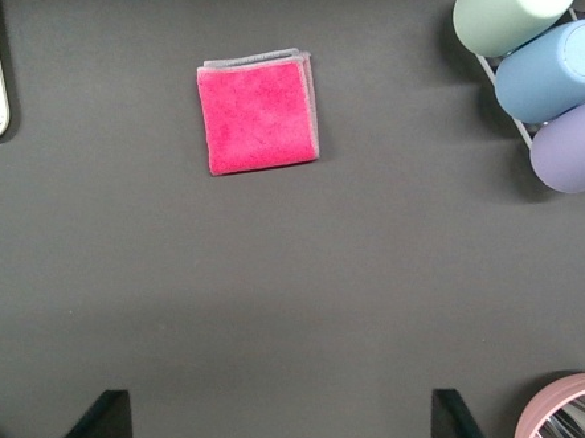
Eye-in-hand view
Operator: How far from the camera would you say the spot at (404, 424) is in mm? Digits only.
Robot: 618
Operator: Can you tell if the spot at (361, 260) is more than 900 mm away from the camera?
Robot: No
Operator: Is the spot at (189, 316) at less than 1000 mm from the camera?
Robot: Yes
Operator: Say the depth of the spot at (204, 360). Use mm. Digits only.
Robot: 621
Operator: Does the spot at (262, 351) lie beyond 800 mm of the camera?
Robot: No
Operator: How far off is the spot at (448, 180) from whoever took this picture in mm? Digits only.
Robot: 575
